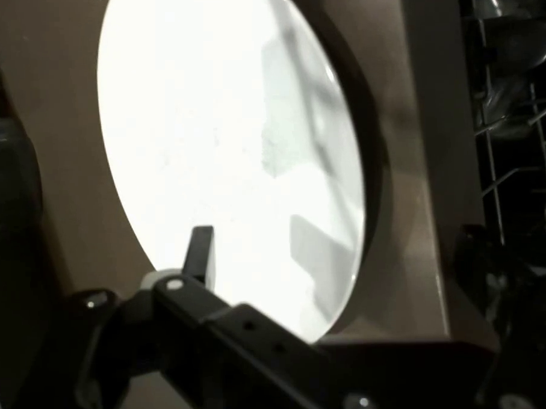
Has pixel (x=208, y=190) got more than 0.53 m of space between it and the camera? no
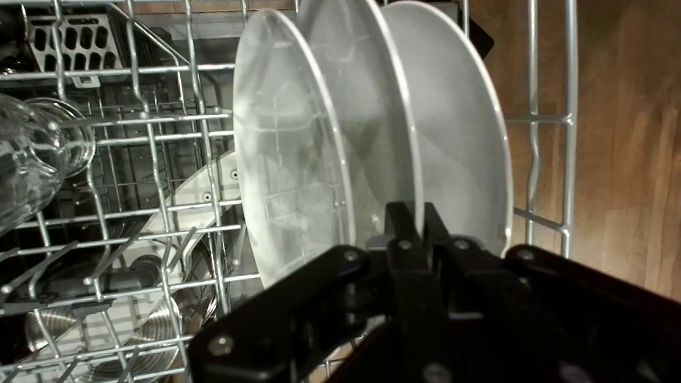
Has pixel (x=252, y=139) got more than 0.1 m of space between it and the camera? yes
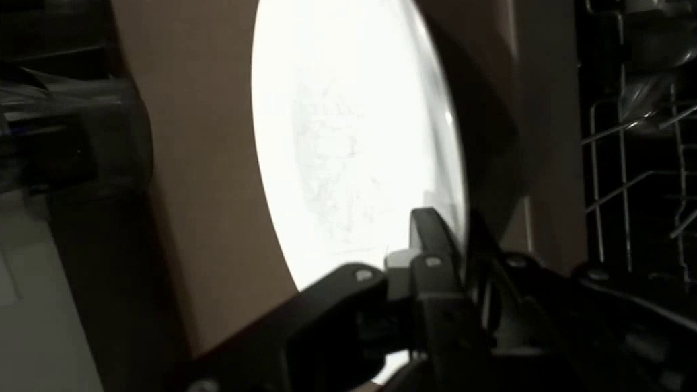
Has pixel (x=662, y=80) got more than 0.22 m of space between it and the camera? yes
